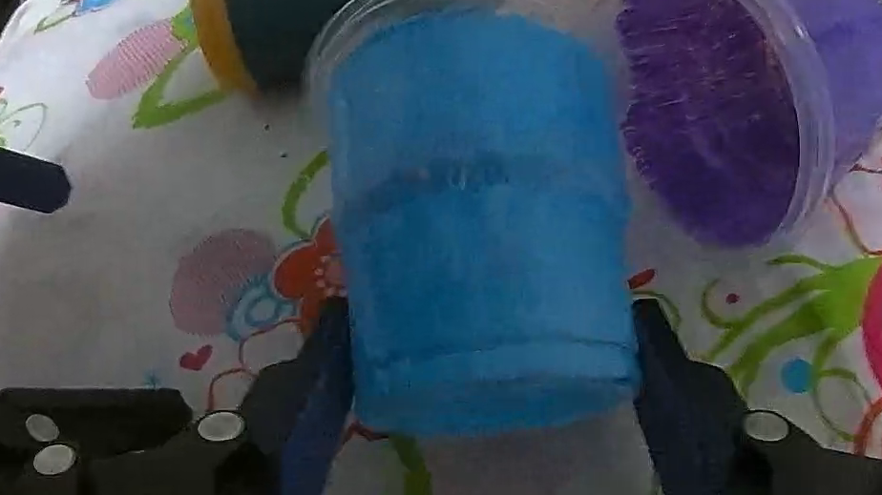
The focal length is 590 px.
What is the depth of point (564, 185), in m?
0.10
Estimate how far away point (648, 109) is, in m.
0.15
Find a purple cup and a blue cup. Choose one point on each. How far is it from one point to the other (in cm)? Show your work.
Purple cup: pixel (710, 145), depth ≈ 14.8 cm
Blue cup: pixel (460, 93), depth ≈ 10.4 cm
Difference in the image plane ≈ 6.4 cm
Depth difference = 14.8 - 10.4 = 4.4 cm
Straight-line distance = sqrt(difference in the image plane^2 + depth difference^2) = sqrt(6.4^2 + 4.4^2) = 7.8 cm
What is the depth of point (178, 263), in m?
0.16
